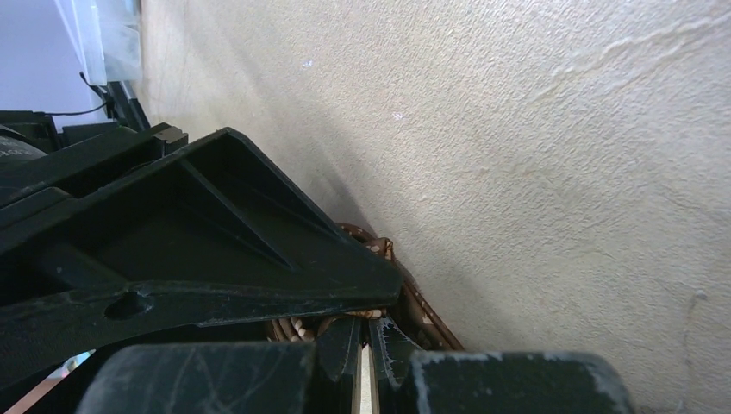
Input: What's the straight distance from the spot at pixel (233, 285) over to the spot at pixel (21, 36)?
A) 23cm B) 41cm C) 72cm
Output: C) 72cm
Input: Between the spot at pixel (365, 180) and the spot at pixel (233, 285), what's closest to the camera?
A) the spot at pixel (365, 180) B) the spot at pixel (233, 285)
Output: B) the spot at pixel (233, 285)
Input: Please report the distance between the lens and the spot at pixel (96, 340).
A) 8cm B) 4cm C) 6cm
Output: A) 8cm
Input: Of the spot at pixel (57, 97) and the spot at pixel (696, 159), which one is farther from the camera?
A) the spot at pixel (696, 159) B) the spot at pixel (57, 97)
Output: B) the spot at pixel (57, 97)
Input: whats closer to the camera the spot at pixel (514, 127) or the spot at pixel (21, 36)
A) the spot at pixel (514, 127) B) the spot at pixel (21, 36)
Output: A) the spot at pixel (514, 127)
